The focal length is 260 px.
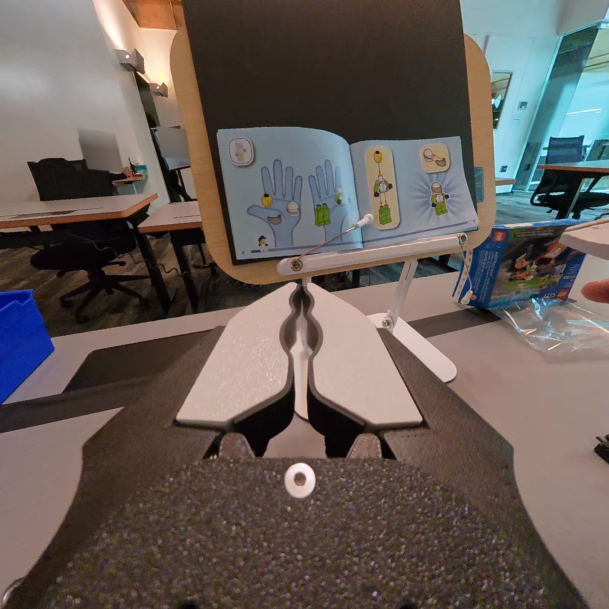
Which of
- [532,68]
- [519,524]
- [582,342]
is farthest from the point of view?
[532,68]

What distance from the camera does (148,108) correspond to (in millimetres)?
4646

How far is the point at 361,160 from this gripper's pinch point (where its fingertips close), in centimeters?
18.7

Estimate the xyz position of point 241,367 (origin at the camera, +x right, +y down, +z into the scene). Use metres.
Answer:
(-0.019, 0.019, 0.078)

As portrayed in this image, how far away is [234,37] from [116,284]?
2.226 meters

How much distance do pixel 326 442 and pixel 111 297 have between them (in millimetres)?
2474

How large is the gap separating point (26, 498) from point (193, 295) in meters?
1.780

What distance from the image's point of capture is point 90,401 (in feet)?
1.070

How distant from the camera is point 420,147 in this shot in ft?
0.898

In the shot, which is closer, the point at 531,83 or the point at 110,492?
the point at 110,492

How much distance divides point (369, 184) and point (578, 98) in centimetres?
680.4

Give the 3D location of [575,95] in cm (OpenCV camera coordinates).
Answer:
(448.9, -346.1, 422.7)

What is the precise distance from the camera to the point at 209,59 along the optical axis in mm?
220

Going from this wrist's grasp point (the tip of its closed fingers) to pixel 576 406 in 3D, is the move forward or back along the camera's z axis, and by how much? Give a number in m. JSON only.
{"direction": "forward", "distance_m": 0.147}

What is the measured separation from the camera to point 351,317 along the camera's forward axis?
0.100 meters

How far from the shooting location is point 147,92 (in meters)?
4.617

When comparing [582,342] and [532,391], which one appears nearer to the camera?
[532,391]

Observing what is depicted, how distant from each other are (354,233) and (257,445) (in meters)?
0.220

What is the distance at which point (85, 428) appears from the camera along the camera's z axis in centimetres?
29.2

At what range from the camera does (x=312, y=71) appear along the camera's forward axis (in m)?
0.241

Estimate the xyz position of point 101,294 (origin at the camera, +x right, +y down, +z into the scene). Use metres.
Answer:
(-1.729, -0.085, 2.178)

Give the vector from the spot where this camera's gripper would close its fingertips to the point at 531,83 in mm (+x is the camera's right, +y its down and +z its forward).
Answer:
(3916, -3807, 4264)

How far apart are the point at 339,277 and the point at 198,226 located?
1.214m

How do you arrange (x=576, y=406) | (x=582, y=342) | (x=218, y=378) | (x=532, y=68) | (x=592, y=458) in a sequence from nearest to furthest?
(x=218, y=378)
(x=592, y=458)
(x=576, y=406)
(x=582, y=342)
(x=532, y=68)

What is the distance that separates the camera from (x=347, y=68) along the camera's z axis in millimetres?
249

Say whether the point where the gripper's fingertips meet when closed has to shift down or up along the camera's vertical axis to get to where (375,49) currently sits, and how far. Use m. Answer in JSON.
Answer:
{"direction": "up", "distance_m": 0.244}

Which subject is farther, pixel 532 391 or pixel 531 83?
pixel 531 83
